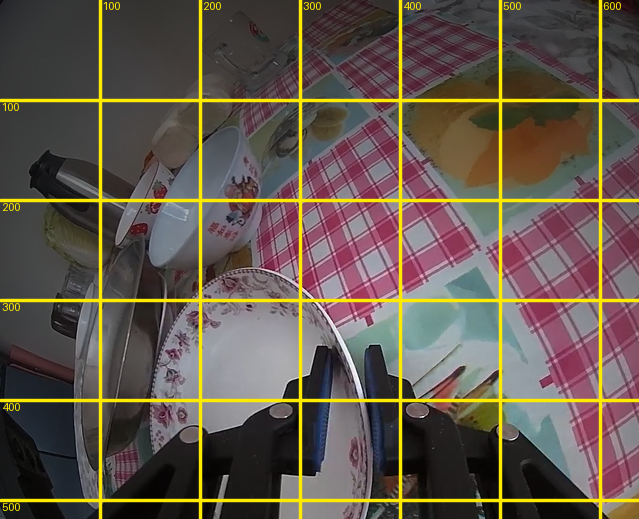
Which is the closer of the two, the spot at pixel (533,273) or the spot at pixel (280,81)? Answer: The spot at pixel (533,273).
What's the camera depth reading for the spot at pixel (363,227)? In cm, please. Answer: 15.3 centimetres.
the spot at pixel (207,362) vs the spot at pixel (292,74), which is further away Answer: The spot at pixel (292,74).
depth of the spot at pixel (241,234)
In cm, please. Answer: 18.5 centimetres.
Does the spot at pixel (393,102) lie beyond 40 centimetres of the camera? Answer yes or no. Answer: No.
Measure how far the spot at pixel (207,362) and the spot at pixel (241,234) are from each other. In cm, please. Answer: 8.8 centimetres.
